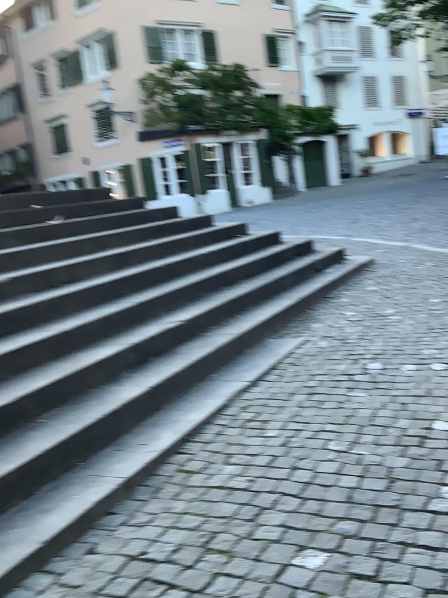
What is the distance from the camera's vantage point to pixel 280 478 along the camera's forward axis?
2839 millimetres

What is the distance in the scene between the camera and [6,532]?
254cm

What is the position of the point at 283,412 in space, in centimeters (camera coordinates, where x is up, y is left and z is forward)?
(-60, -31, 358)

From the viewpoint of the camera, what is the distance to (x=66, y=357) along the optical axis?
12.8ft

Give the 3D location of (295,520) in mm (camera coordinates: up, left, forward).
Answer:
(-809, -264, 2489)

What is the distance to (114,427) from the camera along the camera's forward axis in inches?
133

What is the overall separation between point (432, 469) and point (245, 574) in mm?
972

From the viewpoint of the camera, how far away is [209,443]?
3272mm

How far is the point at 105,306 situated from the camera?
4.73 metres

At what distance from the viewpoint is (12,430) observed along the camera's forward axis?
10.4ft

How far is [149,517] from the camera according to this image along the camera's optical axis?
266 centimetres

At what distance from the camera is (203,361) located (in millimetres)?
4388

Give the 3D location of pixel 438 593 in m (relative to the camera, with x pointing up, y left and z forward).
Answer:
(-0.86, -0.63, 1.98)

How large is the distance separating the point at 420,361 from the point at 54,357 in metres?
2.17
